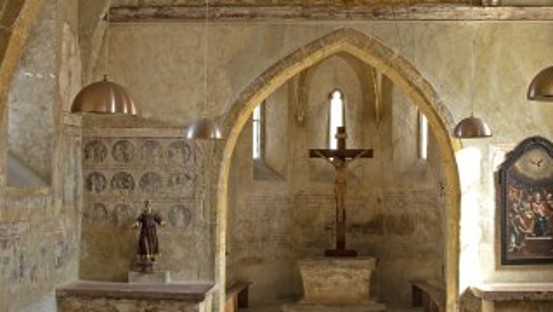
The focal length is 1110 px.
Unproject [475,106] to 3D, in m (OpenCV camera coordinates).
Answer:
(3.02, -0.75, 16.67)

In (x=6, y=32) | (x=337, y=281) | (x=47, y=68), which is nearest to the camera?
(x=6, y=32)

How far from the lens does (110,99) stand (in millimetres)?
10866

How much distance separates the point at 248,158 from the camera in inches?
877

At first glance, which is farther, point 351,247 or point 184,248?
point 351,247

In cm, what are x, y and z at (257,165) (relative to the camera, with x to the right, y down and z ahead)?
(-38, 19, 2271)

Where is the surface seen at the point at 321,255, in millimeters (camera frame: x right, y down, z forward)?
(896, 1957, 22009)

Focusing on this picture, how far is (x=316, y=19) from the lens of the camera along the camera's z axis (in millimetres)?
16885

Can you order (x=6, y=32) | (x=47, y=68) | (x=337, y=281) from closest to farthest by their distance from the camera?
(x=6, y=32) → (x=47, y=68) → (x=337, y=281)

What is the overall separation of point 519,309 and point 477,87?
11.0 feet

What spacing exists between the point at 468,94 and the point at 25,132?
6507mm

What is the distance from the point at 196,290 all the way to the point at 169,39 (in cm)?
388

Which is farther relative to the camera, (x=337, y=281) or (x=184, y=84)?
(x=337, y=281)

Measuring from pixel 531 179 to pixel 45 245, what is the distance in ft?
23.2

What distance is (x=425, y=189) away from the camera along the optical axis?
2174cm

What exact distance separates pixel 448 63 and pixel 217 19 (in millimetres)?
3575

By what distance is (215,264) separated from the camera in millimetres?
16901

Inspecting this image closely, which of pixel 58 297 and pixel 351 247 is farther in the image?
pixel 351 247

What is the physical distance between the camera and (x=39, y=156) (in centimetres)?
1503

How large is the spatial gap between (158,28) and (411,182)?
718cm

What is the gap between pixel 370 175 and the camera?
22693mm

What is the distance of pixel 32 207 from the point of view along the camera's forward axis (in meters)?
14.3

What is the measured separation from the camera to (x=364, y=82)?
22.8 meters
